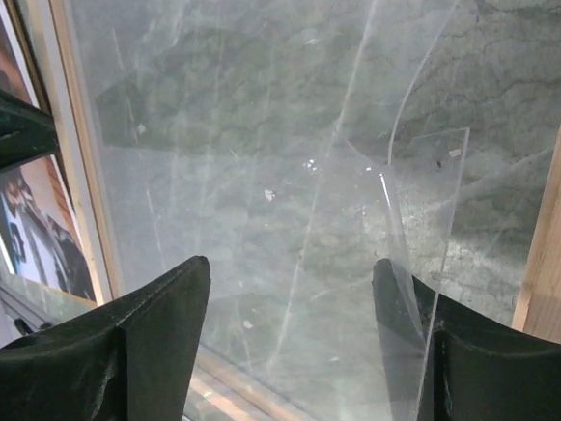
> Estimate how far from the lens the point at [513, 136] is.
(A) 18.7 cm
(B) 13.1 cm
B
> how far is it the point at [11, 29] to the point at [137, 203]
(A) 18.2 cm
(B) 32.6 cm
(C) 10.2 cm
A
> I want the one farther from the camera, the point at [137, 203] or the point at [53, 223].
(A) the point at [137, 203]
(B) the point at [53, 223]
B
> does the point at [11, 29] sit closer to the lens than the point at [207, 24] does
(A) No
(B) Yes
A
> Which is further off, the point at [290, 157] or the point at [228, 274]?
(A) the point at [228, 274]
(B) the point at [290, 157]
A
